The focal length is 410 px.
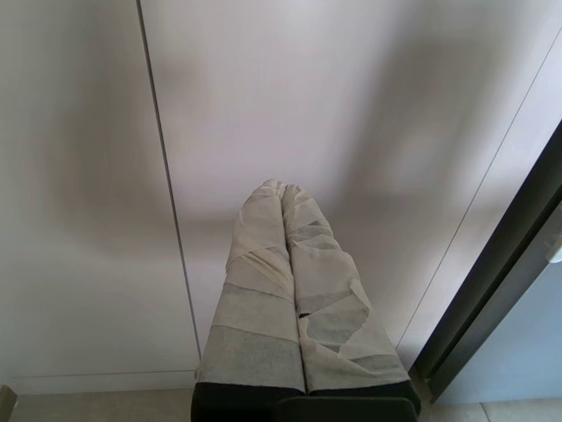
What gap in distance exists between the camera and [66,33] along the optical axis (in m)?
0.396

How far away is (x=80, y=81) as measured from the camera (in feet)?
1.418

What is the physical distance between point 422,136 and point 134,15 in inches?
14.87

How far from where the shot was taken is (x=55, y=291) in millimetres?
672

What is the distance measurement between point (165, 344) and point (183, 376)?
16.6 centimetres

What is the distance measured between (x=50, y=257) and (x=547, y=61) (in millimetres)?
720

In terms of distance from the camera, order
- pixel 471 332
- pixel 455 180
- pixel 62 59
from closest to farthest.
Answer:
pixel 62 59 < pixel 455 180 < pixel 471 332

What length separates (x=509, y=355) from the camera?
0.887 m

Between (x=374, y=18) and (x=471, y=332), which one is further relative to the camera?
(x=471, y=332)

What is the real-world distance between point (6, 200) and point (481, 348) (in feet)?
2.884

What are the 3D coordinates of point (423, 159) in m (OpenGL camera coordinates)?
(0.192, 0.071, -0.589)

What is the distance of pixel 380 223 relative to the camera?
67.2 cm

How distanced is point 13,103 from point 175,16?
20.8 centimetres

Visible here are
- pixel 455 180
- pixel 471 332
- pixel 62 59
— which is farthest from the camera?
pixel 471 332

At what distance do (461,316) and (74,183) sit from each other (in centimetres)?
79.5

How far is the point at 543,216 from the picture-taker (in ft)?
2.199

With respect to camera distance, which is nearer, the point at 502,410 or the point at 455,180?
the point at 455,180

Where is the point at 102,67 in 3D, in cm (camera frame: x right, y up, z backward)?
(-19.1, 15.3, -42.7)

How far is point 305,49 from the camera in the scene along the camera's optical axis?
45.1 centimetres

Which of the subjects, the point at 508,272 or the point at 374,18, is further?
the point at 508,272

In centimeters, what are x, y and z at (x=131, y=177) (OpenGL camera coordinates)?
(-20.0, 4.5, -53.4)

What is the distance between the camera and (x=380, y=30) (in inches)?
17.75

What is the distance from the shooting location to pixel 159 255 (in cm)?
64.8
